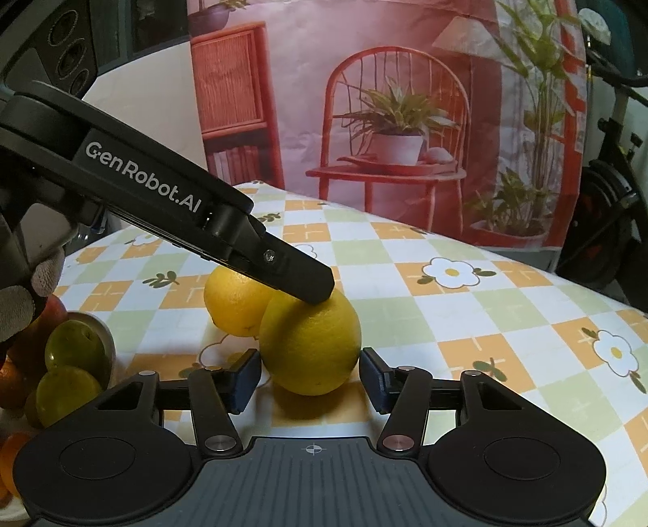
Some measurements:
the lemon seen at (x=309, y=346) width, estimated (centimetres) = 4.5
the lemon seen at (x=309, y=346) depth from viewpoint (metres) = 0.121
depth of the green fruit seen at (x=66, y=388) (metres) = 0.113
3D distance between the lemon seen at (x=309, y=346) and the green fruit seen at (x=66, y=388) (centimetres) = 13.2
